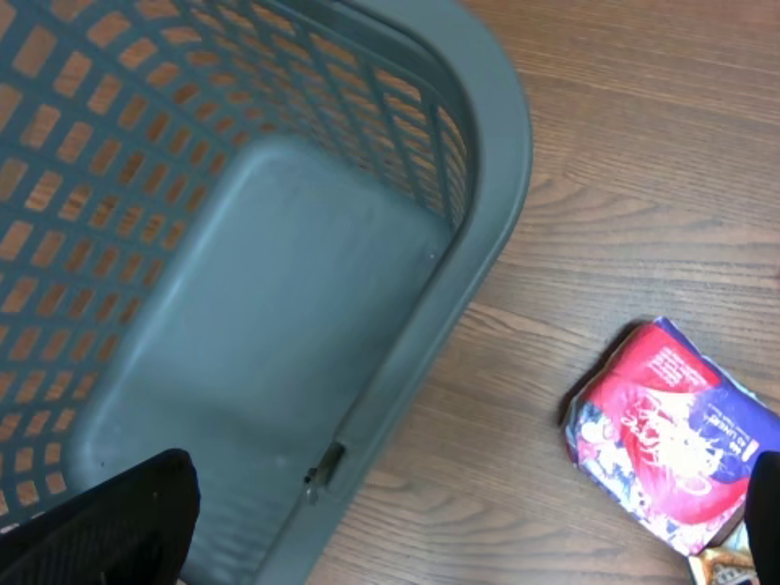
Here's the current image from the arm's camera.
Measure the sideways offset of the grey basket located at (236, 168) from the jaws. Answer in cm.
left 19.8 cm
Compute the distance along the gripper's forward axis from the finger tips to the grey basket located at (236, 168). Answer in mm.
390 mm
